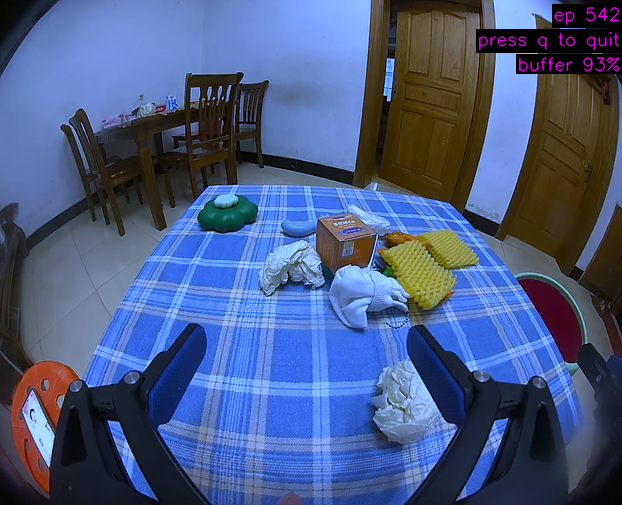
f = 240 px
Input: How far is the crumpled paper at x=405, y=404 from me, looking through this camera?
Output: 0.13m
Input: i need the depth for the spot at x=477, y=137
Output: 1.27m
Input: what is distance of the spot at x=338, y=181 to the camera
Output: 2.08m
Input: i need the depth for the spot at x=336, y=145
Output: 1.90m
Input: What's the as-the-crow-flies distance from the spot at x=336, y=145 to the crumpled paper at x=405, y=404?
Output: 2.08m
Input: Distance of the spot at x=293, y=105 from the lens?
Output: 1.85m
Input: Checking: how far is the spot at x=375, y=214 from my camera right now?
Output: 0.41m
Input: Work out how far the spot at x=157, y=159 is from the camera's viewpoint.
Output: 1.35m
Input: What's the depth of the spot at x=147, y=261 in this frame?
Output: 0.28m
